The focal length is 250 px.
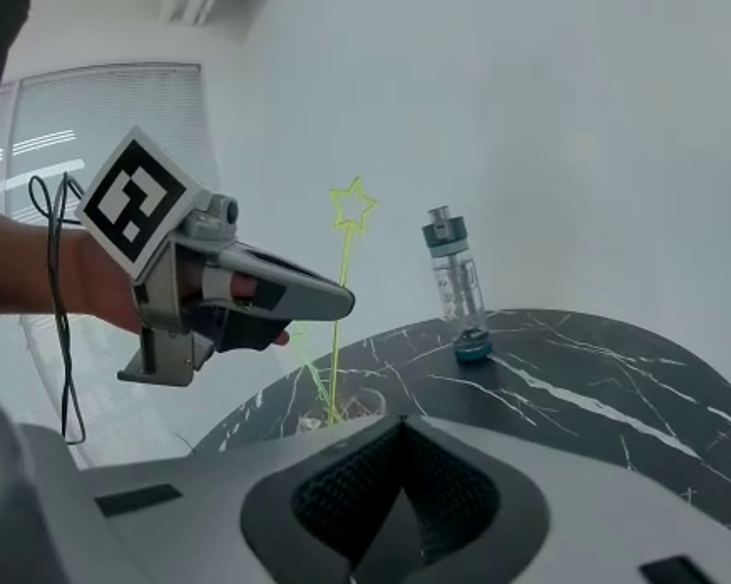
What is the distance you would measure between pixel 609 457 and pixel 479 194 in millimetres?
628

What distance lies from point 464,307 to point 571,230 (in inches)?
15.04

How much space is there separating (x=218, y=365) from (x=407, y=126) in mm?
1326

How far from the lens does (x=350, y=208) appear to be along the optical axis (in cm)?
89.3

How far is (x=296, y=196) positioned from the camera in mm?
1030

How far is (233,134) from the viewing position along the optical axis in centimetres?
119.3

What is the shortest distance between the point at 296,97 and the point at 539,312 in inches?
46.20

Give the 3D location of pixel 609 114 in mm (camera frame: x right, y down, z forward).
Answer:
(517, -400, 326)

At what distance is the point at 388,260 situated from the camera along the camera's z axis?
0.856 metres

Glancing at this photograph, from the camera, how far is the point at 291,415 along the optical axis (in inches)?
16.61

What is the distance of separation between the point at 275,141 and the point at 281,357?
3.632 ft

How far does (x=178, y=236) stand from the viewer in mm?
135

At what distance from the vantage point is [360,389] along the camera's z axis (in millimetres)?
445

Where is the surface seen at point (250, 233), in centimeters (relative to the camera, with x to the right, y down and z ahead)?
(-60.4, -30.0, 127.1)

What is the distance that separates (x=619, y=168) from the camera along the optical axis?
35.1 centimetres

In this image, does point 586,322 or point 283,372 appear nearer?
point 586,322

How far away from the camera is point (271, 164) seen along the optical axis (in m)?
1.072

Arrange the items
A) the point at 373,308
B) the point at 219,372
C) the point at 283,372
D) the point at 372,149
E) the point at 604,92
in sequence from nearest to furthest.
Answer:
the point at 604,92
the point at 372,149
the point at 373,308
the point at 219,372
the point at 283,372

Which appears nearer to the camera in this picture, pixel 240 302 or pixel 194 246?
pixel 194 246

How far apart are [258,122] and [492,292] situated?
1274 mm

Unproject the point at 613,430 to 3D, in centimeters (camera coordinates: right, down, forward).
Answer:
(23.9, 14.2, 15.8)

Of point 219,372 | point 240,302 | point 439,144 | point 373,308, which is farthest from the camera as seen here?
point 219,372

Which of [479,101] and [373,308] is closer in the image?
[479,101]
